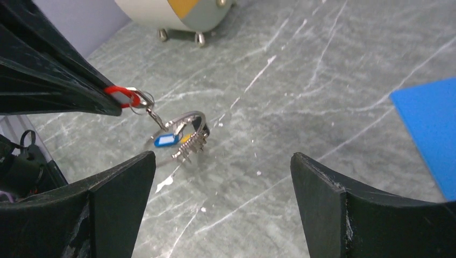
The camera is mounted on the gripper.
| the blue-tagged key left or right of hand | Left |
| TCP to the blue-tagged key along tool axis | 0.167 metres |
